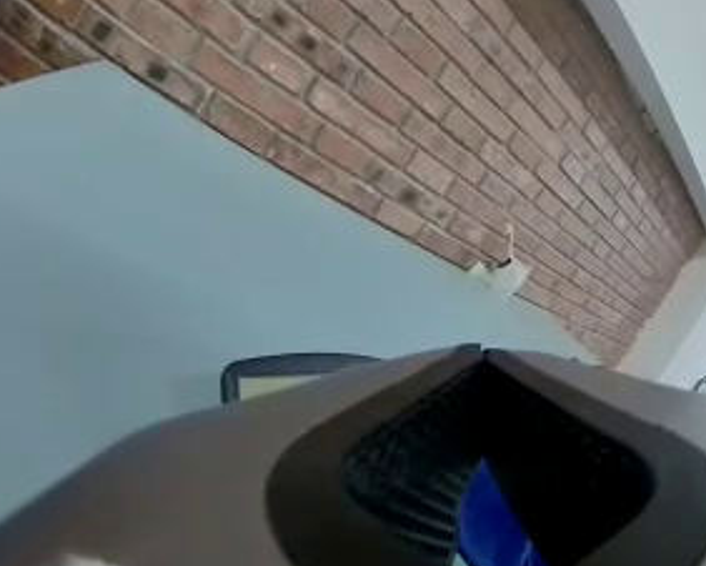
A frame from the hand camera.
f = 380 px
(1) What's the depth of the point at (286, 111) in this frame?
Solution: ~61.8 centimetres.
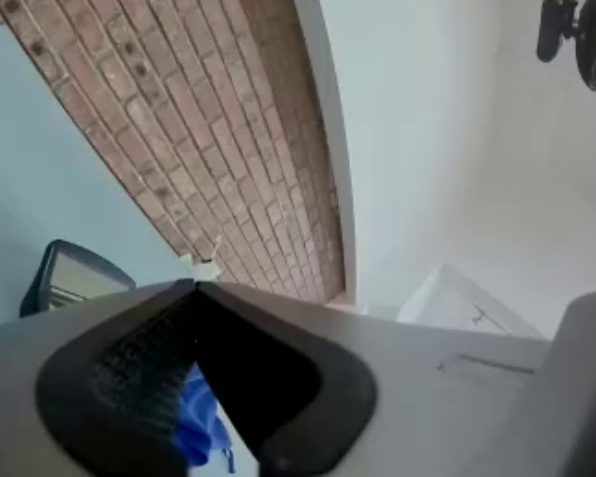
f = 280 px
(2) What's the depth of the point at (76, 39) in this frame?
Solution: ~34.3 centimetres.
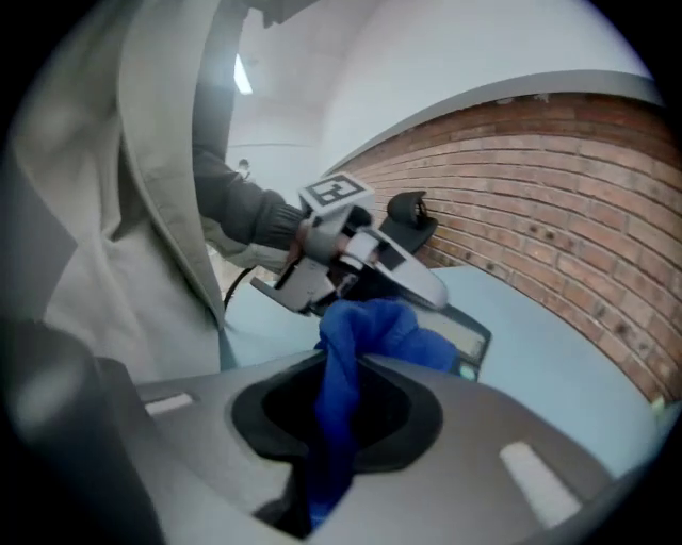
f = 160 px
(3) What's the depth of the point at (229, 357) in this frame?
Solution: ~17.0 centimetres.
